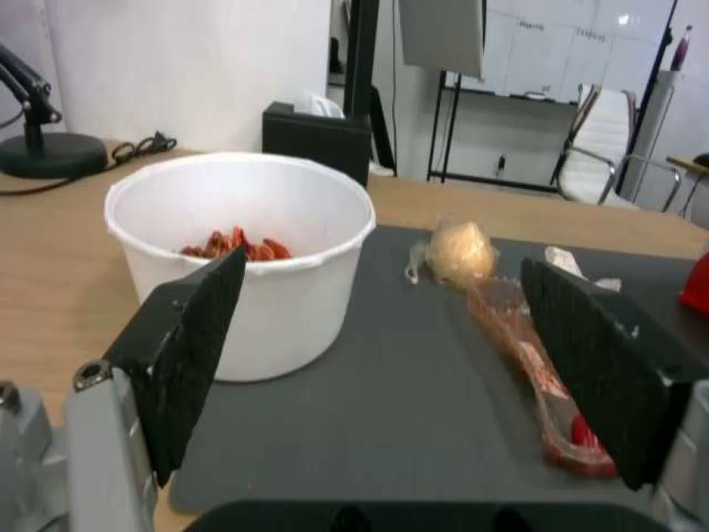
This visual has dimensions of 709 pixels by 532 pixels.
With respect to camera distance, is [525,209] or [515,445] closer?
[515,445]

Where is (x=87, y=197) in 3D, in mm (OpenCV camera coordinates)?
(-391, -74, 523)

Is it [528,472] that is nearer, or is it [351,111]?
[528,472]

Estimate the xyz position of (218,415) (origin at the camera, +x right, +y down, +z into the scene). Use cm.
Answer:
(-10.0, 8.4, 26.5)

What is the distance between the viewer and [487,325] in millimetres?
384

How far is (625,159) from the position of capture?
8.158 feet

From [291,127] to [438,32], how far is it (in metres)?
1.405

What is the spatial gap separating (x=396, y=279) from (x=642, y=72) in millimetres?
3458

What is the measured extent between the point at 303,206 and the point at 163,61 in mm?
513

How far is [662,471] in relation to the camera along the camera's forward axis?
0.251 ft

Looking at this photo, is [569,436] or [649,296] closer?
[569,436]

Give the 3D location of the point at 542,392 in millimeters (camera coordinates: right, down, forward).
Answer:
(155, 79, 292)

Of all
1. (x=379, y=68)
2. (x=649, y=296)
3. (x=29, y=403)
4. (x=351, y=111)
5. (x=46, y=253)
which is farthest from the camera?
(x=379, y=68)

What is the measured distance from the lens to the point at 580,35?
268.4cm

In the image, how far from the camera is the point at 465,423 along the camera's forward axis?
28.8 centimetres

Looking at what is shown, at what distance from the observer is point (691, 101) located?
2758 millimetres

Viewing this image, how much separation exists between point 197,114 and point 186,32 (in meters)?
0.117

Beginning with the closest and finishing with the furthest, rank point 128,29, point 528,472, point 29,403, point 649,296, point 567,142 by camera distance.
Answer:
1. point 29,403
2. point 528,472
3. point 649,296
4. point 128,29
5. point 567,142

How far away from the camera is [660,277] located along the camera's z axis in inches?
22.16

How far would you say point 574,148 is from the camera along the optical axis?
222.9cm

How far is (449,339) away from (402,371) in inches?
2.82

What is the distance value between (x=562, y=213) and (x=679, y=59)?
3173 millimetres

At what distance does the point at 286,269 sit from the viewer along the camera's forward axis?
24.1 cm
